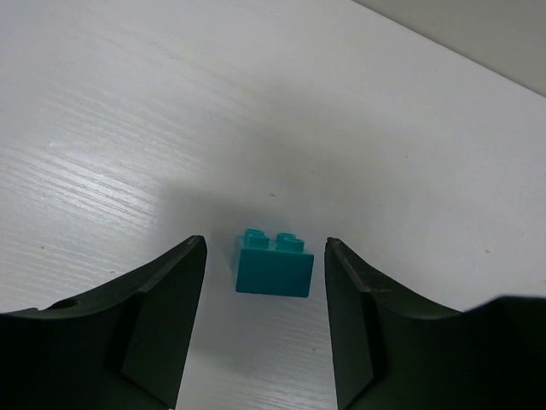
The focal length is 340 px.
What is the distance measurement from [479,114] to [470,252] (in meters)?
0.076

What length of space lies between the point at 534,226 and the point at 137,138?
222 millimetres

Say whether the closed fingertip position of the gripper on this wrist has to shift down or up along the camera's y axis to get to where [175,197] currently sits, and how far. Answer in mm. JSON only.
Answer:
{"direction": "up", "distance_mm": 22}

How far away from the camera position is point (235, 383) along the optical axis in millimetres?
171

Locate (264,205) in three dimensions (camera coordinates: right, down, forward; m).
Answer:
(-0.004, -0.001, 0.166)

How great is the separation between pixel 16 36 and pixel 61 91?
0.092ft

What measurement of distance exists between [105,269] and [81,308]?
0.096 metres

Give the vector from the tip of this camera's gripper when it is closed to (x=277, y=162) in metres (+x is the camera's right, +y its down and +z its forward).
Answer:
(0.008, -0.039, 0.016)

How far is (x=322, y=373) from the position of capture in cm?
17.9

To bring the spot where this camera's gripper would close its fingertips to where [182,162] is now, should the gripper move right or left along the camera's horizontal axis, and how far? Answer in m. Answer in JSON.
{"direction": "left", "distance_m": 0.037}

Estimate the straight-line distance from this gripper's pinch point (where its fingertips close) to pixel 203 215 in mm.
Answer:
33

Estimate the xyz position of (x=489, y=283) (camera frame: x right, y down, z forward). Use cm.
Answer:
(12.5, 4.3, 19.1)

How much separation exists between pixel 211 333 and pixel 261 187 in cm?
7.7

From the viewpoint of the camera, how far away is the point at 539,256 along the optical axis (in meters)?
0.195

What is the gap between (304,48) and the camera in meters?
0.163

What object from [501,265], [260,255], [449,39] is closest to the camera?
[260,255]

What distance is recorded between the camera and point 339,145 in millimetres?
170

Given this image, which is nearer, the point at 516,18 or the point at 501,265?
the point at 516,18

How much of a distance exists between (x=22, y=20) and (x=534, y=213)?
27.7 cm

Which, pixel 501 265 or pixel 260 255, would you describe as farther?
pixel 501 265

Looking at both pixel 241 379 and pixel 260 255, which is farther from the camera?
pixel 241 379

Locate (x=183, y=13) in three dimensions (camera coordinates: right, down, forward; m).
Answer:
(-0.041, -0.090, 0.153)

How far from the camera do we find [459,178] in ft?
0.599

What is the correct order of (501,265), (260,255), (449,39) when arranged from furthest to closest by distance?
(501,265)
(449,39)
(260,255)

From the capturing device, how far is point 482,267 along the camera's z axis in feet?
0.622

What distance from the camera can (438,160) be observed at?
0.180m

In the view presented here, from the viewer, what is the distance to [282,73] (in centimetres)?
16.3
